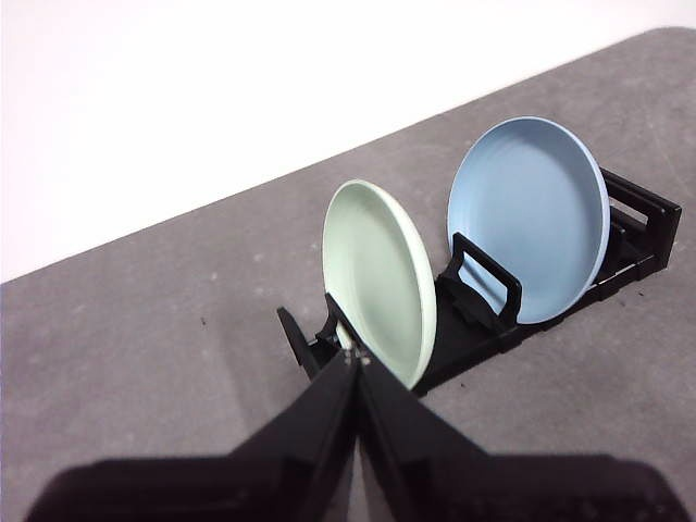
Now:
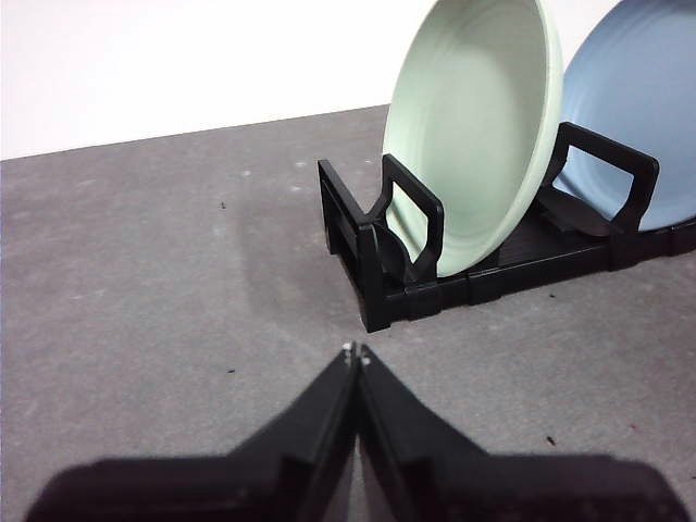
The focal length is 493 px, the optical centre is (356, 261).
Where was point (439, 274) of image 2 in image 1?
hidden
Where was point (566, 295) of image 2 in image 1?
[472, 383]
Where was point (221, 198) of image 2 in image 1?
[200, 312]
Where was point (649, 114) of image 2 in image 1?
[517, 221]
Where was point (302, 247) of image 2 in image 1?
[276, 360]
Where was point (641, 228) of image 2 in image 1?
[518, 321]
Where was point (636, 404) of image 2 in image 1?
hidden
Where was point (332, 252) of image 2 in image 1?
[300, 364]
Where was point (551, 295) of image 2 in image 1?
[462, 384]
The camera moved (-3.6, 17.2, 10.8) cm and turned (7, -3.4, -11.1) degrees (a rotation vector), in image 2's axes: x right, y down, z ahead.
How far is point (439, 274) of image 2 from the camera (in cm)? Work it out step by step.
Same point in image 1: hidden, so can't triangulate
Depth ≈ 33.0 cm
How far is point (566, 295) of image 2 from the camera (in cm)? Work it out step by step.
Same point in image 1: (472, 383)
Lens distortion: small
Without the rotation = (472, 383) rotated by (-7, 3.4, 11.1) degrees = (475, 476)
Parallax in y = 476 - 295 = 181 px
Pixels from centre = 476 - 261 = 215 px
Depth = (focal length · move down - pixels from centre · move ahead) / parallax = (493 · 17.2 - 215 · 10.8) / 181 = (8479.6 - 2322) / 181 = 6157.6 / 181 = 34.0 cm
